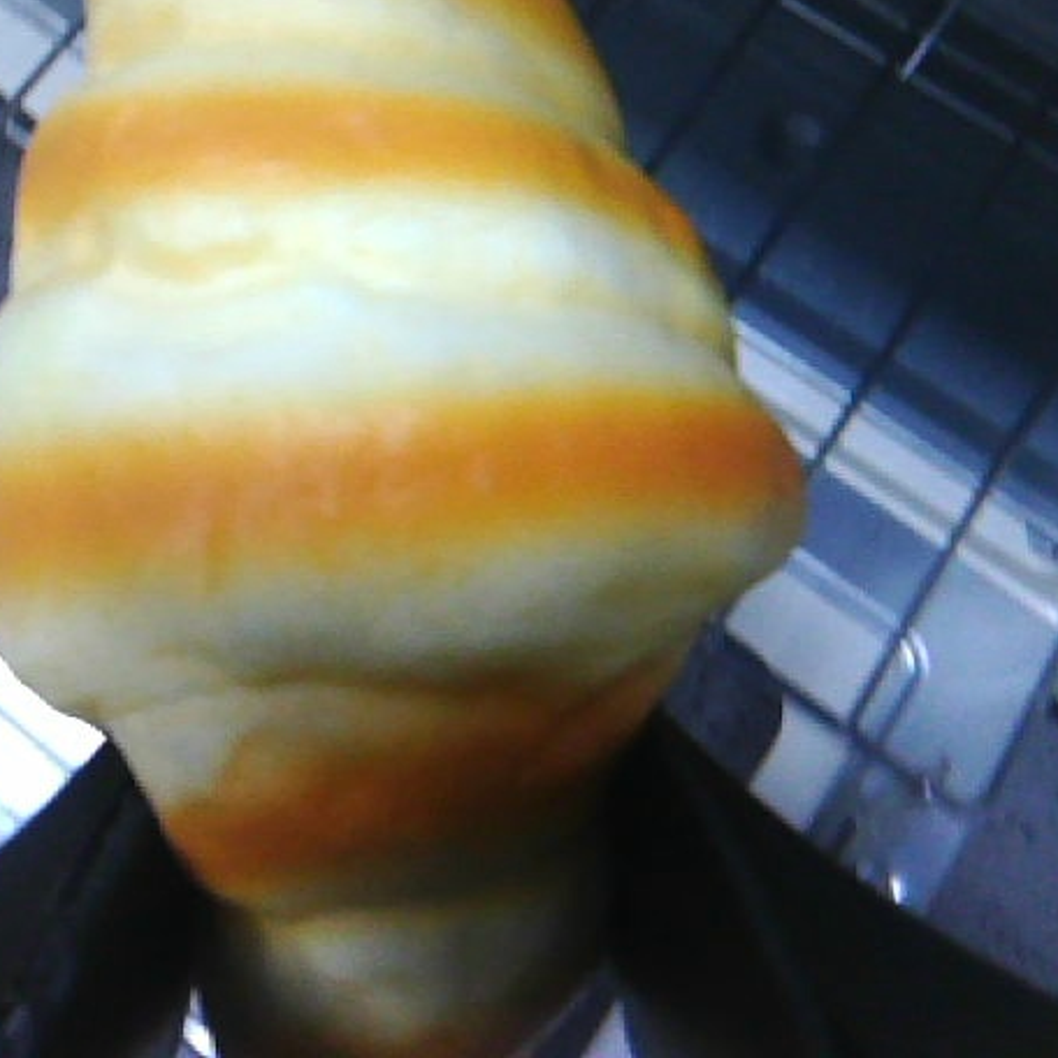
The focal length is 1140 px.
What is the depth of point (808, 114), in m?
0.249
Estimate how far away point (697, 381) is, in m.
0.091
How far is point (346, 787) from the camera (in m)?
0.086
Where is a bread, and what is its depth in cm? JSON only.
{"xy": [365, 467], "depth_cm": 8.0}
